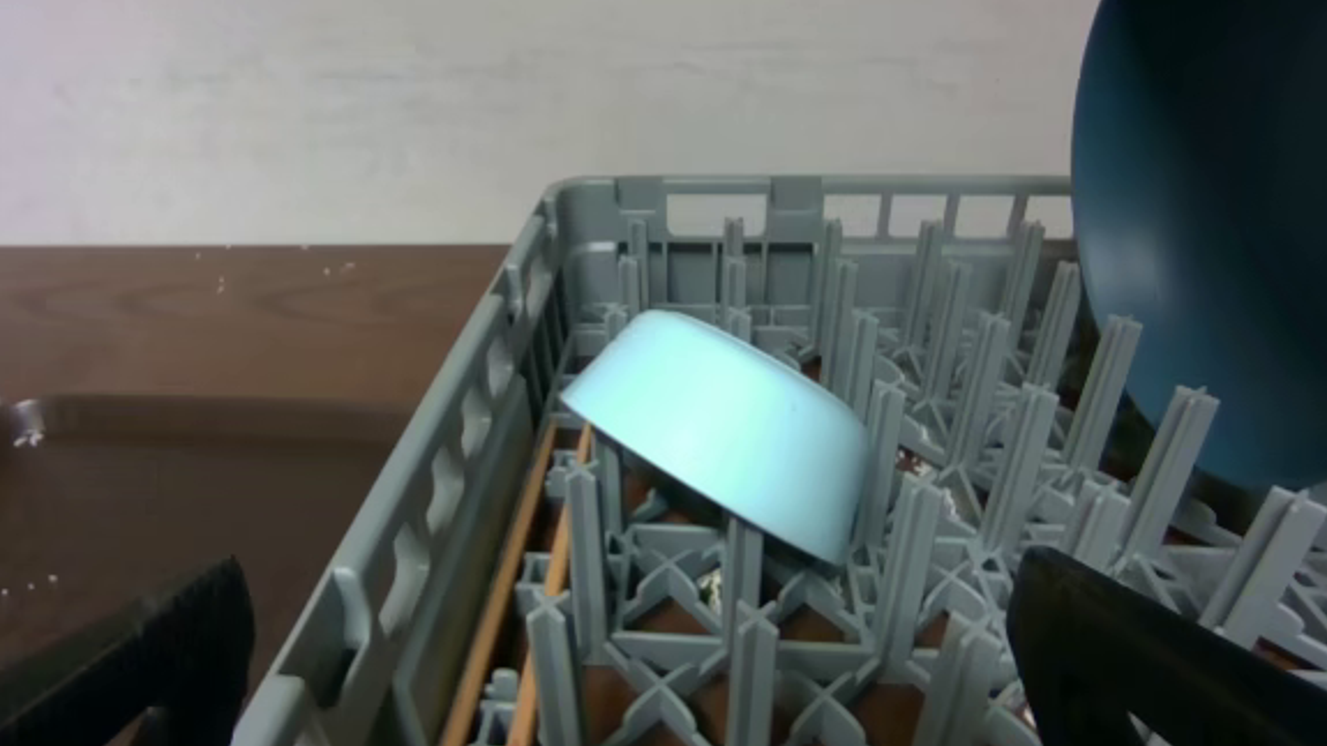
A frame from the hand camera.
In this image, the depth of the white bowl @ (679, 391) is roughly 23.6cm.
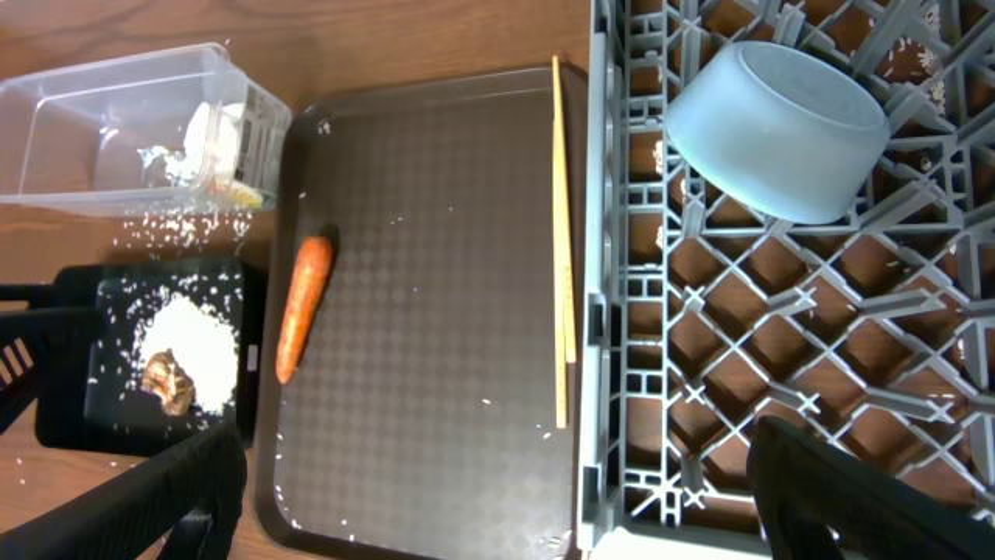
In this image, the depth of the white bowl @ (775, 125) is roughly 24.5cm.
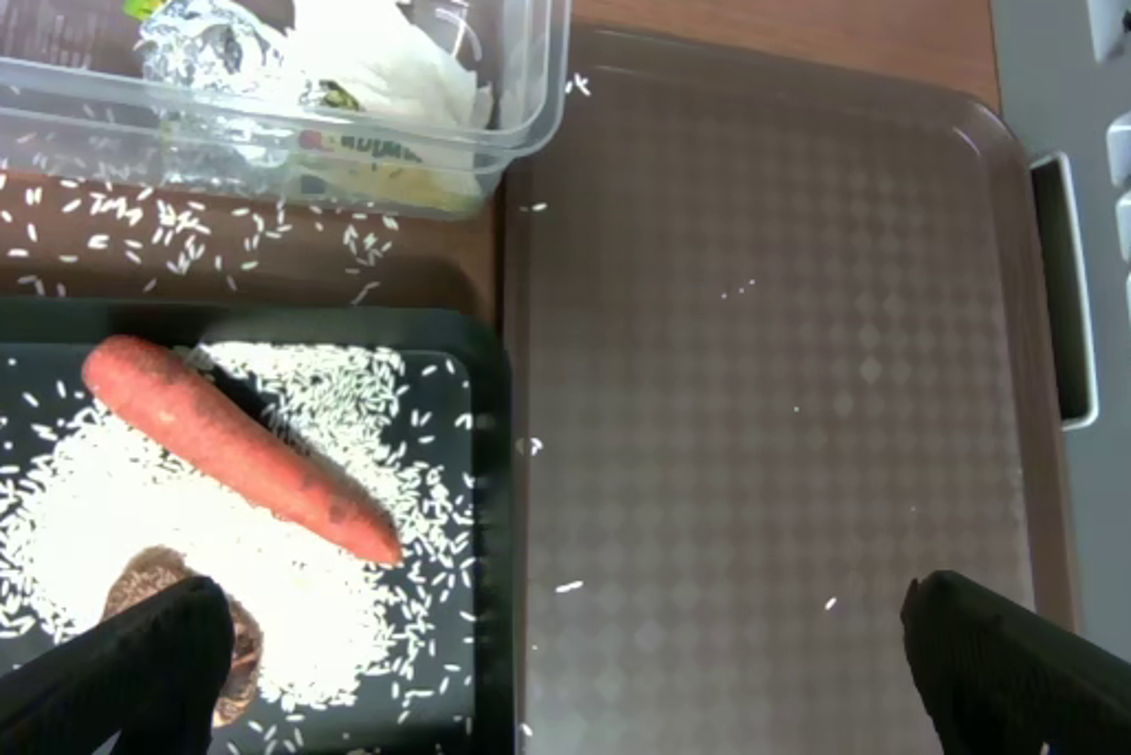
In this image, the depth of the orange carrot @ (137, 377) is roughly 25.0cm.
